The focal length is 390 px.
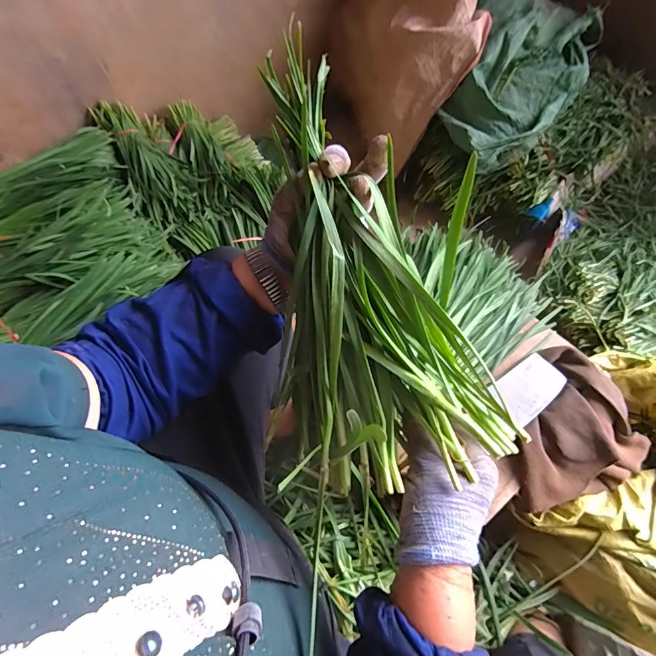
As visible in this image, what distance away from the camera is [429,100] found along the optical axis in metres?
1.00

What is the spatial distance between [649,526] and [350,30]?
1374 millimetres

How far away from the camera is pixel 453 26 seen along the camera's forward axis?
89.3 cm

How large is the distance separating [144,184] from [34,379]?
31.57 inches

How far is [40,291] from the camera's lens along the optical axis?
2.611ft

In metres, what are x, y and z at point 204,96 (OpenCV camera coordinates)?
(-0.374, -0.703, 1.198)

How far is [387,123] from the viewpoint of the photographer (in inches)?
42.17

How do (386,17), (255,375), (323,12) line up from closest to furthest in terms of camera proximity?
(255,375), (386,17), (323,12)

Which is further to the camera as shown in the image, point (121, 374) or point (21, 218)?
point (21, 218)

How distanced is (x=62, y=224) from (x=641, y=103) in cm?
144.9

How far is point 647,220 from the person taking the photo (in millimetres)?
1045

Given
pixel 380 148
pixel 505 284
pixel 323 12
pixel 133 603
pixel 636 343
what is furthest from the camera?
pixel 323 12

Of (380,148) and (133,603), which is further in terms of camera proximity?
(380,148)

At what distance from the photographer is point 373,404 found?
0.31 m

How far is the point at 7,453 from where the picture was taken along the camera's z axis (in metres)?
0.21

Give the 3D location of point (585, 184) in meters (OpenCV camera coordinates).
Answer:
(0.671, -0.374, 1.026)

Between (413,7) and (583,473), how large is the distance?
1.08 meters

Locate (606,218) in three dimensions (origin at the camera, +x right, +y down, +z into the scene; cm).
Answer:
(77.0, -30.4, 109.0)

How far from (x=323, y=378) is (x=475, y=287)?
1.433 ft

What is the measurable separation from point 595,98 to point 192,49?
1.07 m

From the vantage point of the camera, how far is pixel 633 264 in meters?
0.96

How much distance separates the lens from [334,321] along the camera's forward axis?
30.3cm

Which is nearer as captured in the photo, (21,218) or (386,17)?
(21,218)
